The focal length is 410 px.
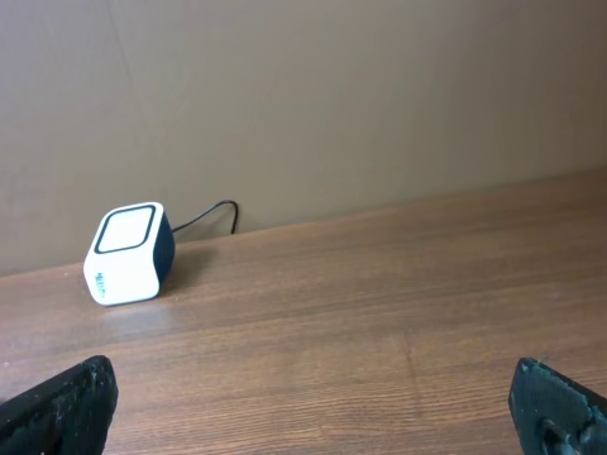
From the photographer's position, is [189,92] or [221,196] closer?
[189,92]

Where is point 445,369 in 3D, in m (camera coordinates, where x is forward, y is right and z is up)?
(0.323, 0.113, -0.113)

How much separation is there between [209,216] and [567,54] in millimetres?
558

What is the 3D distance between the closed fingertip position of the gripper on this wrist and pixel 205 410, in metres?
0.279

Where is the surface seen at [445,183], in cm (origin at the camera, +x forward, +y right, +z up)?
(62.2, 21.8, 6.7)

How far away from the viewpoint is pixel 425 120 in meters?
0.579

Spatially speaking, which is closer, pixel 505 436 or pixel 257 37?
pixel 505 436

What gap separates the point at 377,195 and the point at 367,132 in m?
0.100

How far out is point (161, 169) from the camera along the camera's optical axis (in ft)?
2.012

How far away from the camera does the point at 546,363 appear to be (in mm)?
309

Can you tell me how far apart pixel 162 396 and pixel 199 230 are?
332mm

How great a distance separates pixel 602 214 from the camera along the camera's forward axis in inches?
19.27

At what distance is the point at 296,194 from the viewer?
62.9 cm

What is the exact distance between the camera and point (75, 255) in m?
0.678

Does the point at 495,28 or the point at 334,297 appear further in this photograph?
the point at 495,28

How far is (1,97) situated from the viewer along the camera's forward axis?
1.866 feet

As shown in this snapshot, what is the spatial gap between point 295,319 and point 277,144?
0.910 feet

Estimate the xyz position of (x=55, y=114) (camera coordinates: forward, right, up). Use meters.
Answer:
(0.579, -0.348, 0.159)

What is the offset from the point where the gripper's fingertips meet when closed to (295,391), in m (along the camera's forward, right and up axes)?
(0.240, -0.009, -0.099)

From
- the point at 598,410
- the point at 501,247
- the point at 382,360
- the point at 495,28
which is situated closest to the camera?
the point at 598,410

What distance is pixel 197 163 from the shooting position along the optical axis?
0.609m

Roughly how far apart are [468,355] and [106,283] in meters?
0.415

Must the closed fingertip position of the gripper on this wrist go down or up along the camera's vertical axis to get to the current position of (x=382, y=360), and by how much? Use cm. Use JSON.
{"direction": "down", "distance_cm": 7.9}

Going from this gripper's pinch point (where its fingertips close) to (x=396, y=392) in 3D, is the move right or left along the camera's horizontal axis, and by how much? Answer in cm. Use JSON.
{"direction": "right", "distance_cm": 6.9}

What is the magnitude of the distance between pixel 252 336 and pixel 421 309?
16.9cm

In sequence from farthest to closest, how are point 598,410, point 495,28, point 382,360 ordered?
1. point 495,28
2. point 382,360
3. point 598,410

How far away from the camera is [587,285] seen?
14.97 inches
